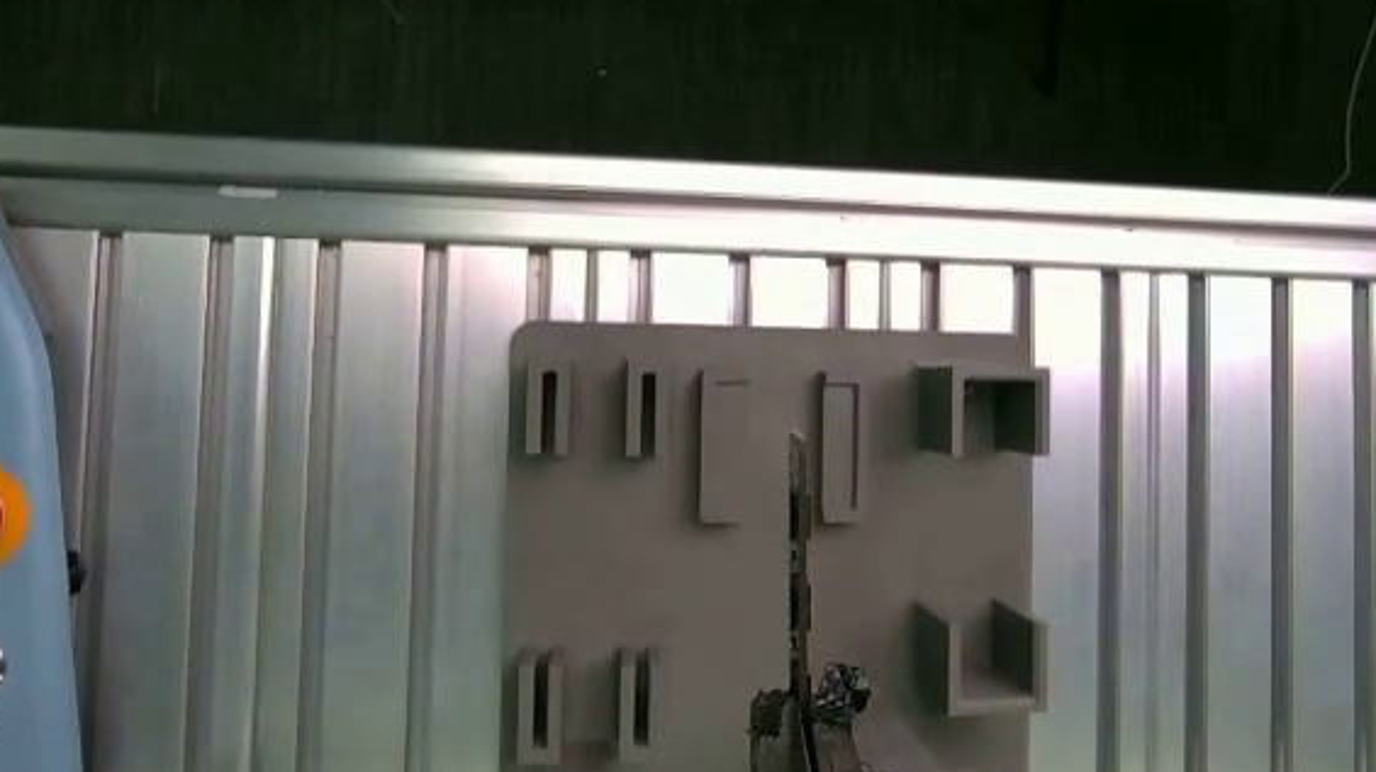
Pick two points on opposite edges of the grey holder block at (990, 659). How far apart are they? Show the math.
Real size ≈ 5.0 cm
Endpoints: (914, 662), (1043, 657)
Apparent size = √((1043 - 914)² + (662 - 657)²) = 129 px
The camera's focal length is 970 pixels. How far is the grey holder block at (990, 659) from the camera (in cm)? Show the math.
Distance from the camera = focal length · real size / apparent size = 970 · 5.0 / 129 = 37.6 cm
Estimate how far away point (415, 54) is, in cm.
113.2
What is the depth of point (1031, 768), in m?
0.39
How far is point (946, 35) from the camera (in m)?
1.22
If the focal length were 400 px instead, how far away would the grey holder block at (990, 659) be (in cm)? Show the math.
Distance from the camera = focal length · real size / apparent size = 400 · 5.0 / 129 = 15.5 cm
